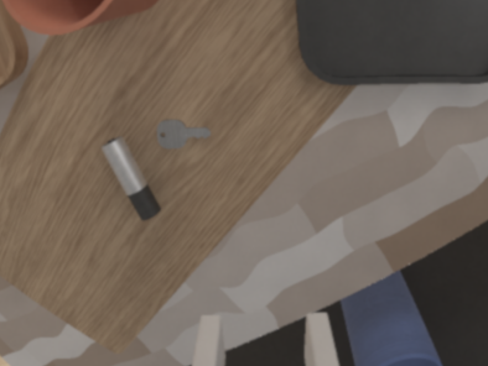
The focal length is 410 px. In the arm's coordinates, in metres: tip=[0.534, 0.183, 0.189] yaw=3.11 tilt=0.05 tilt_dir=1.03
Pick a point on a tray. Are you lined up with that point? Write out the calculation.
Tray: at (390, 10)
Going straight down, the gripper lands at: (266, 145)
Gap right in the picture ≈ 0.088 m
Gap up in the picture ≈ 0.099 m
Picture right, in the arm's axes = (cos(yaw), sin(yaw)) = (cos(3.11), sin(3.11)) = (-1.000, 0.032)
Picture up, in the arm's axes = (-sin(yaw), cos(yaw)) = (-0.032, -1.000)
Move = gap right × picture right + gap up × picture up = 0.088 × (-1.000, 0.032) + 0.099 × (-0.032, -1.000) = (-0.091, -0.096) m
Target = tip + move = (0.534, 0.183) + (-0.091, -0.096) = (0.443, 0.087) m
Length of the move = √((-0.091)² + (-0.096)²) = 0.132 m
Lined up (within 0.02 m)? 0.132 ≥ 0.02, so no
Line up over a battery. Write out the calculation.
Battery: at (131, 178)
Going straight down, the gripper lands at: (266, 145)
Gap right in the picture ≈ -0.098 m
Gap up in the picture ≈ -0.018 m
Picture right, in the arm's axes = (cos(yaw), sin(yaw)) = (cos(3.11), sin(3.11)) = (-1.000, 0.032)
Picture up, in the arm's axes = (-sin(yaw), cos(yaw)) = (-0.032, -1.000)
Move = gap right × picture right + gap up × picture up = -0.098 × (-1.000, 0.032) + (-0.018) × (-0.032, -1.000) = (0.099, 0.015) m
Target = tip + move = (0.534, 0.183) + (0.099, 0.015) = (0.633, 0.198) m
Length of the move = √(0.099² + 0.015²) = 0.100 m
Lined up before the move (within 0.02 m)? 0.100 ≥ 0.02, so no
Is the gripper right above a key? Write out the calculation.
Key: at (178, 132)
Going straight down, the gripper lands at: (266, 145)
Gap right in the picture ≈ -0.063 m
Gap up in the picture ≈ 0.011 m
Picture right, in the arm's axes = (cos(yaw), sin(yaw)) = (cos(3.11), sin(3.11)) = (-1.000, 0.032)
Picture up, in the arm's axes = (-sin(yaw), cos(yaw)) = (-0.032, -1.000)
Move = gap right × picture right + gap up × picture up = -0.063 × (-1.000, 0.032) + 0.011 × (-0.032, -1.000) = (0.063, -0.013) m
Target = tip + move = (0.534, 0.183) + (0.063, -0.013) = (0.597, 0.170) m
Length of the move = √(0.063² + (-0.013)²) = 0.064 m
Lined up (within 0.02 m)? 0.064 ≥ 0.02, so no
